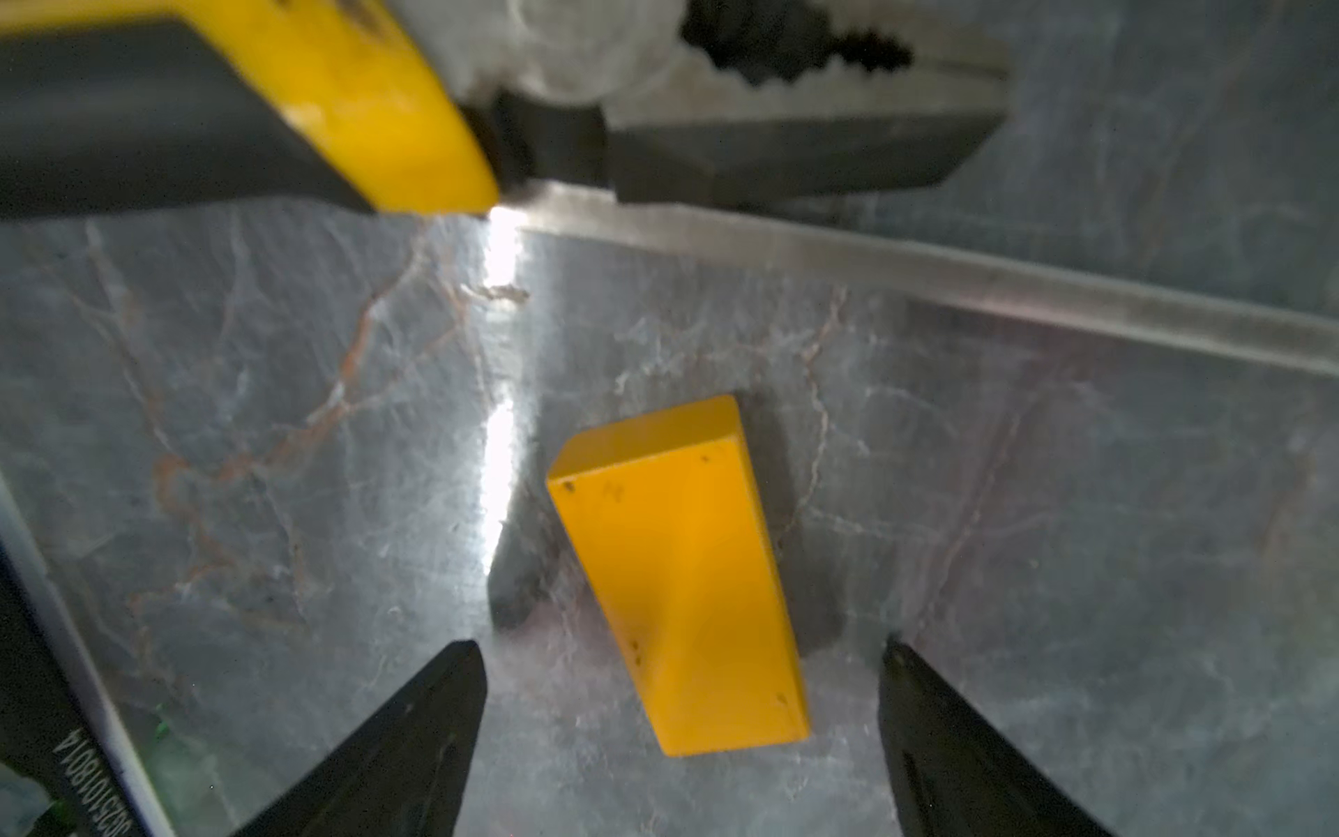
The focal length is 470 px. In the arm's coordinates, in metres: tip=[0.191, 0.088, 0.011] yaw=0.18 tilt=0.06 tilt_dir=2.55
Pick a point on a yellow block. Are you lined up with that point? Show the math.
Yellow block: pixel (681, 582)
Where the gripper would land: (675, 670)
Offset right in the picture ~ 0.002 m
Offset up in the picture ~ 0.031 m
Picture right, in the arm's axes = (cos(yaw), sin(yaw)) = (cos(0.18), sin(0.18)) = (0.984, 0.179)
Picture up, in the arm's axes = (-sin(yaw), cos(yaw)) = (-0.179, 0.984)
Move = offset right * picture right + offset up * picture up = 0.002 * (0.984, 0.179) + 0.031 * (-0.179, 0.984) = (-0.004, 0.031) m
Target = tip + move = (0.191, 0.088) + (-0.004, 0.031) = (0.187, 0.119) m
Length of the move = sqrt((-0.004)**2 + 0.031**2) = 0.031 m
Lined up (within 0.02 m)? 0.031 >= 0.02, so no
